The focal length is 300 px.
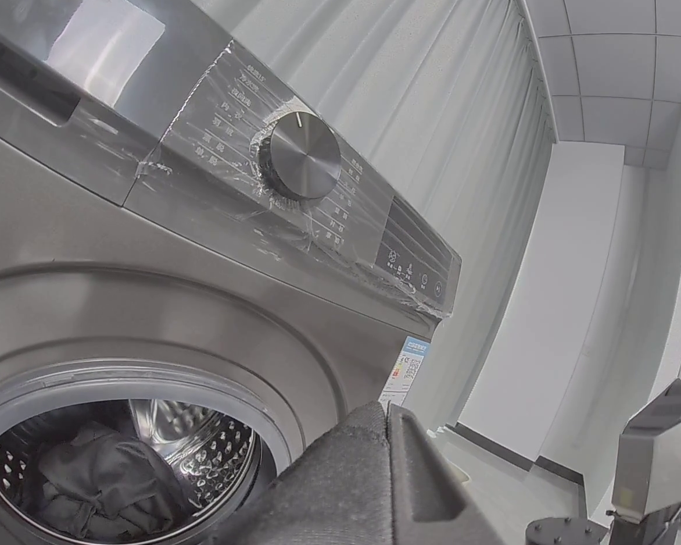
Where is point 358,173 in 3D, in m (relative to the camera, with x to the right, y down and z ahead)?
(0.014, -0.082, 0.243)

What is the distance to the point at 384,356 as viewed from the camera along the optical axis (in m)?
0.327

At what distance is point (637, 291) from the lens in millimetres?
1763

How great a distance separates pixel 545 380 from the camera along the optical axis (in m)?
1.962

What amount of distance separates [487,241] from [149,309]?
187.6 centimetres

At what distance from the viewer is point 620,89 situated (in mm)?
1442

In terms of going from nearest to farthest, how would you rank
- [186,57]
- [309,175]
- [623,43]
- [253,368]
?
[186,57] < [309,175] < [253,368] < [623,43]

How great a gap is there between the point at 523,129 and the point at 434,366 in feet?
5.719

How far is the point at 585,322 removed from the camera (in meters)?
1.901

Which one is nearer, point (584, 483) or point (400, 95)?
point (400, 95)

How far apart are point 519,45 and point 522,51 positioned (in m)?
0.058

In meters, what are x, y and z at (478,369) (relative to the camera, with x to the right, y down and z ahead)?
(1.095, 0.804, 2.235)

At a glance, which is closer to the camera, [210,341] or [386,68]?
[210,341]

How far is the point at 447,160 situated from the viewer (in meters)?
1.240

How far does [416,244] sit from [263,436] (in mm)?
240

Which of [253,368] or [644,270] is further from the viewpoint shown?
[644,270]

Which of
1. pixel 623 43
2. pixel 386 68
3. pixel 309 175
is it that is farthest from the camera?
pixel 623 43

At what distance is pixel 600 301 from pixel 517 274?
75.6cm

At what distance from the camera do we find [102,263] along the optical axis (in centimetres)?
14.4

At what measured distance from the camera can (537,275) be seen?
220.0cm

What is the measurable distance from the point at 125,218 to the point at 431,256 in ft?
0.965

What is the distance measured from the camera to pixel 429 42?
3.210 feet

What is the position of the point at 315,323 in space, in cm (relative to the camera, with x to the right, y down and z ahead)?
(-2.1, 4.2, 25.1)
